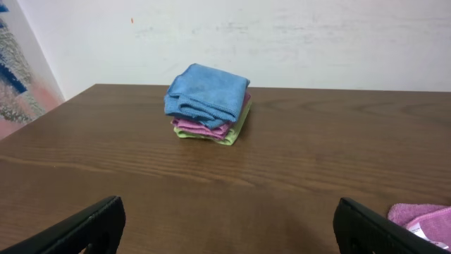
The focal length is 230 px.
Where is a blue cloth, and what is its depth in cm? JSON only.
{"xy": [204, 97], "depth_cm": 37.6}
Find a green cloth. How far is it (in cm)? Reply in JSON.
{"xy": [184, 134], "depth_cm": 42.6}
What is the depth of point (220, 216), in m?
0.283
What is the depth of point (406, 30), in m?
0.517
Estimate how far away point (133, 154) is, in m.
0.398
